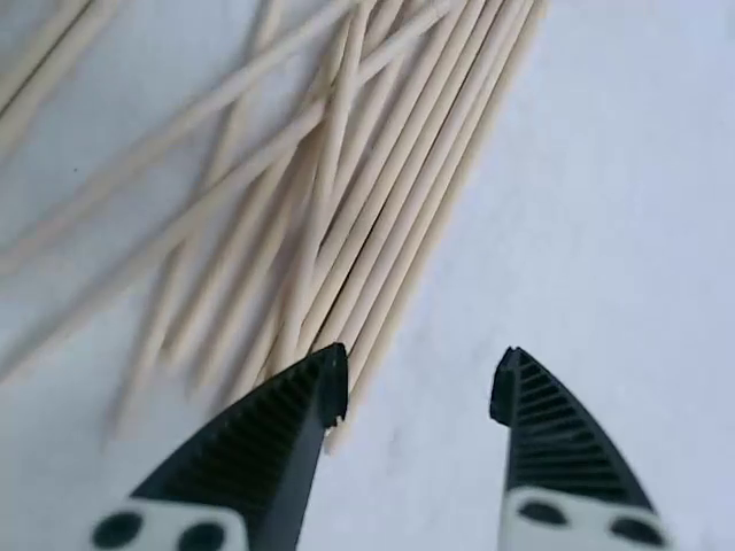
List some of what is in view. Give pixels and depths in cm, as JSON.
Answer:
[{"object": "loose chopsticks", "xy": [379, 207], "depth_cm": 17.7}]

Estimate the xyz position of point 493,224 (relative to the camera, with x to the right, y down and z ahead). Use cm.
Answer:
(4.9, -1.7, 19.4)

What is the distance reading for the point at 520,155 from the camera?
19.3 cm

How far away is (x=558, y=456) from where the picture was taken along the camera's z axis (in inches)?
3.46

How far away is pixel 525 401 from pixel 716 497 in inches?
8.53

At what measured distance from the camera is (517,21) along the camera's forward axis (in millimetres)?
186

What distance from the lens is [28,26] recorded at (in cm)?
14.4

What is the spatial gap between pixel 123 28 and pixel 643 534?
171 millimetres

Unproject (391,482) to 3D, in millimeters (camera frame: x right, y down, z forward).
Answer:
(12, 83, 204)

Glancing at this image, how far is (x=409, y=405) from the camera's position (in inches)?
7.87

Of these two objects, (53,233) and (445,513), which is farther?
(445,513)

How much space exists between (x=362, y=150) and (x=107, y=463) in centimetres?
13.0

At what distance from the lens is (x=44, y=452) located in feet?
0.531

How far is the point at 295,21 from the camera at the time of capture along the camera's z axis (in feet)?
0.541

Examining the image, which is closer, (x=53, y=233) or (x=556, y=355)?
(x=53, y=233)

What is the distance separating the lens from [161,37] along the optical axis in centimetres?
15.4

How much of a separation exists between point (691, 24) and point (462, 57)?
0.103 meters
